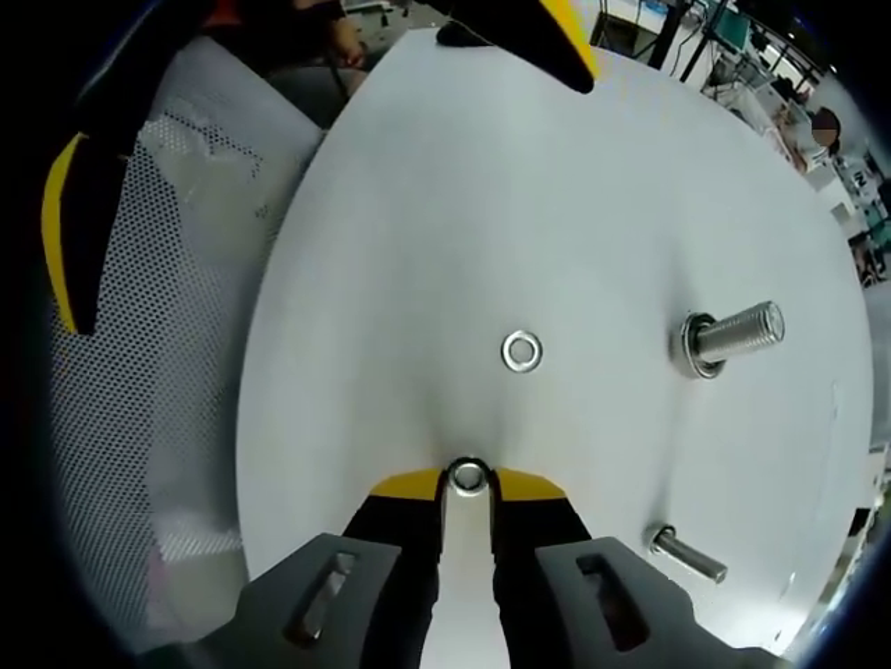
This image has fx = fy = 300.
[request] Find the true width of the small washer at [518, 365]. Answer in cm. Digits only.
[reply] 1.9
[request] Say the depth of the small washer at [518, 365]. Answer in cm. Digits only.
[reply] 13.1
